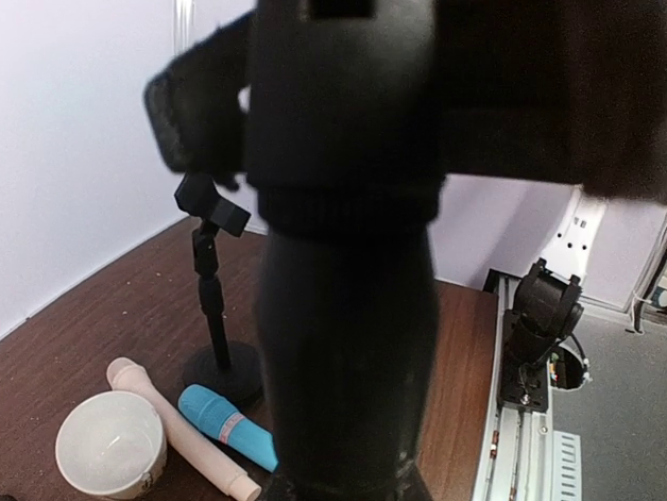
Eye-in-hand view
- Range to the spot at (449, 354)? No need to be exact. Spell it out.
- Forty-six centimetres.
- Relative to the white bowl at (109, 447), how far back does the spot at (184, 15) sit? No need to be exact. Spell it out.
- Thirty-six centimetres.
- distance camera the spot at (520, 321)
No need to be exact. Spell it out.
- Forty-two centimetres.
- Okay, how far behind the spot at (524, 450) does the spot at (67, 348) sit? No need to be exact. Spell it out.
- Ten centimetres.
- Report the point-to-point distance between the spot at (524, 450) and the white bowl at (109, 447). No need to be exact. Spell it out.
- Forty-five centimetres.
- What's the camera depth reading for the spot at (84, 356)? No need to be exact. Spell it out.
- Forty-one centimetres.
